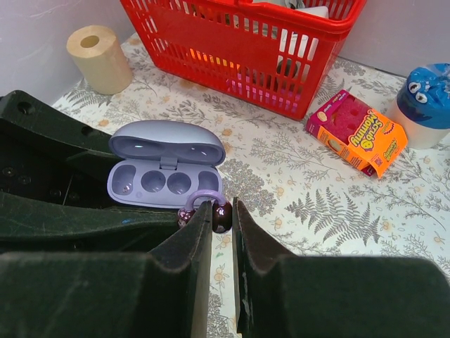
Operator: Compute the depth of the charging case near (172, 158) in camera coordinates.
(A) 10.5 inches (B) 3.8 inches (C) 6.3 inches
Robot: C
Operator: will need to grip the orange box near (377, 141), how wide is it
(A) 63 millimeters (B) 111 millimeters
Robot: B
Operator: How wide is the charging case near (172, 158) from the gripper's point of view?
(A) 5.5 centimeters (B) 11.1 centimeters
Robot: A
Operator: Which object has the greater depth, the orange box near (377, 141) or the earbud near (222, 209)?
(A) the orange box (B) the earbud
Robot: A
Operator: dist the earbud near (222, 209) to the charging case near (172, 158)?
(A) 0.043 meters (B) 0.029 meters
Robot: A
